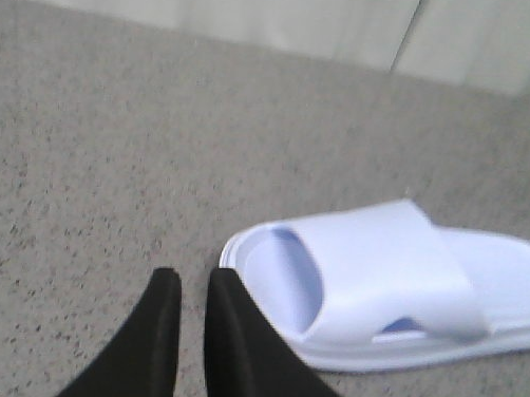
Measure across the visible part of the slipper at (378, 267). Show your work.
True size: about 9.2 cm
Opposite edges: (369, 207), (394, 369)
Size in the image = sqrt((394 - 369)^2 + (369 - 207)^2) = 164 px
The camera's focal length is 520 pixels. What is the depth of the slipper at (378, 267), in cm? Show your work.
Distance from the camera = focal length * true size / size in the image = 520 * 9.2 / 164 = 29.2 cm
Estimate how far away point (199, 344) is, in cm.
27.5
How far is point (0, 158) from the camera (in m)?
0.35
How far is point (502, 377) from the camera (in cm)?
29.8
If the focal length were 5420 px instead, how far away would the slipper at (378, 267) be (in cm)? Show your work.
Distance from the camera = focal length * true size / size in the image = 5420 * 9.2 / 164 = 304.0 cm
